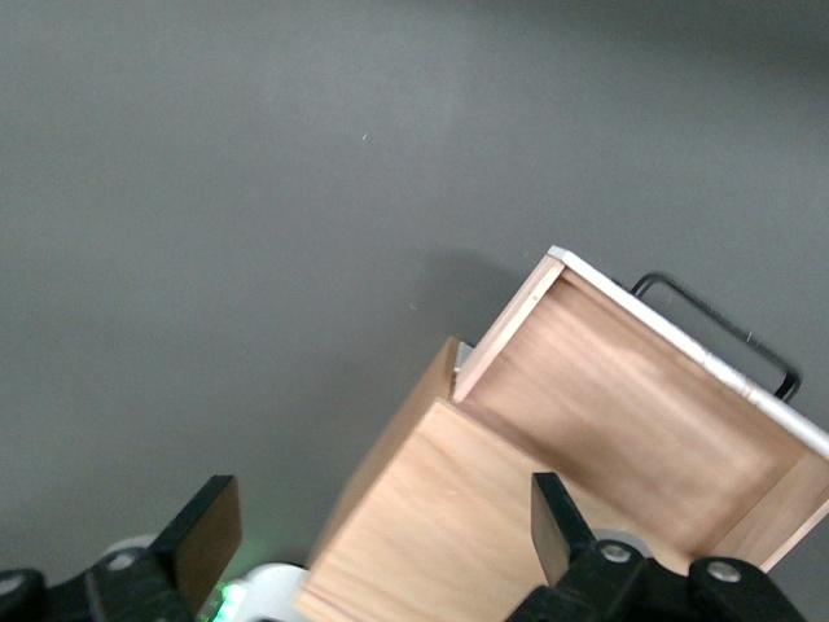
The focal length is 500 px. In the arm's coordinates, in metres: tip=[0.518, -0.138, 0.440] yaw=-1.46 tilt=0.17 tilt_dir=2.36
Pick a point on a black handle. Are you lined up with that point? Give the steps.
Black handle: pixel (793, 381)
Spot straight below the gripper: (460, 295)
Error right in the image ≈ 0.296 m
Error up in the image ≈ -0.053 m
Image right, in the arm's axes = (cos(yaw), sin(yaw)) = (cos(-1.46), sin(-1.46)) = (0.111, -0.994)
Image up, in the arm's axes = (-sin(yaw), cos(yaw)) = (0.994, 0.111)
Move = error right × image right + error up × image up = 0.296 × (0.111, -0.994) + (-0.053) × (0.994, 0.111) = (-0.020, -0.300) m
New position = tip + move = (0.518, -0.138) + (-0.020, -0.300) = (0.498, -0.438) m
Distance to move = √((-0.020)² + (-0.300)²) = 0.301 m
Lined up (within 0.02 m)? 0.301 ≥ 0.02, so no
